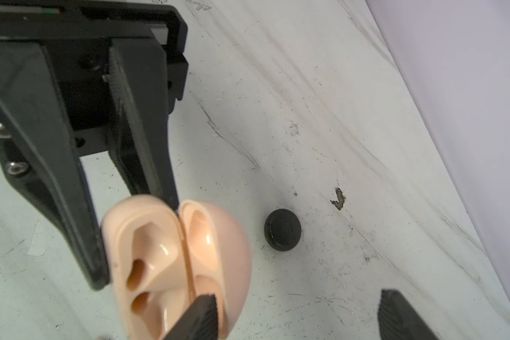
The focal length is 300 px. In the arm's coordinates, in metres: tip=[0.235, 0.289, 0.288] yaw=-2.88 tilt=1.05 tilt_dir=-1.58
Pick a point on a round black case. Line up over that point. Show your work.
Round black case: at (283, 228)
Spot straight below the gripper: (180, 317)
Offset right in the image ≈ 0.105 m
Offset up in the image ≈ 0.091 m
Image right, in the arm's axes = (cos(yaw), sin(yaw)) = (cos(-2.88), sin(-2.88)) = (-0.966, -0.259)
Image up, in the arm's axes = (-sin(yaw), cos(yaw)) = (0.259, -0.966)
Move = offset right × image right + offset up × image up = 0.105 × (-0.966, -0.259) + 0.091 × (0.259, -0.966) = (-0.078, -0.115) m
New position = tip + move = (0.235, 0.289) + (-0.078, -0.115) = (0.157, 0.174) m
Distance to move = √((-0.078)² + (-0.115)²) = 0.139 m
Lined up already (within 0.02 m)? 0.139 ≥ 0.02, so no
